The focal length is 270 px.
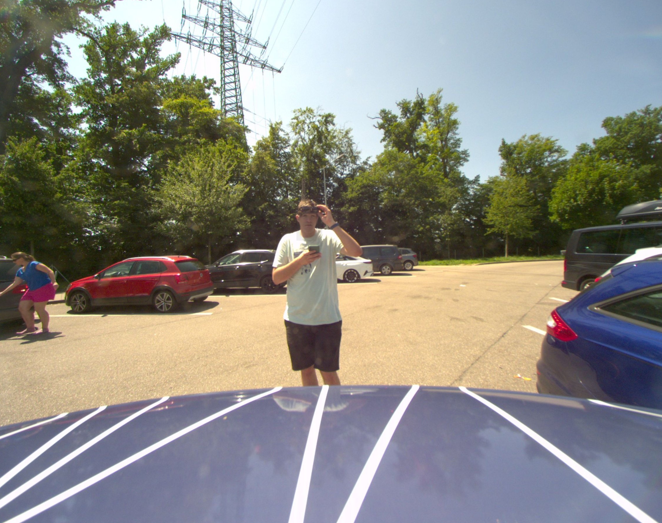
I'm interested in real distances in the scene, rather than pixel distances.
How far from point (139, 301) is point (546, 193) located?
48.9 meters

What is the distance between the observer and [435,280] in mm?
13197

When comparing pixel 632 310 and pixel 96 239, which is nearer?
pixel 632 310

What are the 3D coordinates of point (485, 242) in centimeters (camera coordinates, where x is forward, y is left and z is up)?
(3645, -2098, 258)

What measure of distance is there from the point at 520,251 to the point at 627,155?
3090 cm

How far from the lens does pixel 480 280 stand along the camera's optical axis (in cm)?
1257

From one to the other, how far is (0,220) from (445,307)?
57.6 feet

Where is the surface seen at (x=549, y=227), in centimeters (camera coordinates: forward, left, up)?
(3801, -3084, 489)

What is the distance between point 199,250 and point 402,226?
18.9 metres

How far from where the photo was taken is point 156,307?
683 centimetres

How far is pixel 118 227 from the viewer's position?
20620 millimetres

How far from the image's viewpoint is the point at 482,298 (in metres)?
8.33

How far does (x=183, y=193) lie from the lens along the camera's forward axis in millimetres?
16401

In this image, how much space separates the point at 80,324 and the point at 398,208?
26034mm

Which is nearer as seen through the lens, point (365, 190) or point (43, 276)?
point (43, 276)

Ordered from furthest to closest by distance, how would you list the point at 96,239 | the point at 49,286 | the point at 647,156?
the point at 647,156
the point at 96,239
the point at 49,286

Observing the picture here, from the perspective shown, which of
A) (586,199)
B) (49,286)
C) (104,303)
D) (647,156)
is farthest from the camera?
(647,156)

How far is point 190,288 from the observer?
7.14m

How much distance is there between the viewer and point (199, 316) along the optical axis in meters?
7.06

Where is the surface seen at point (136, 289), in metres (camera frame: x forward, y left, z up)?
(6.80, 5.00, -0.71)

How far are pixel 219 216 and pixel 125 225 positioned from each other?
9127mm

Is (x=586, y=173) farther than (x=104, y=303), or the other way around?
(x=586, y=173)

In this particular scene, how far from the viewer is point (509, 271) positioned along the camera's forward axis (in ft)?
54.0
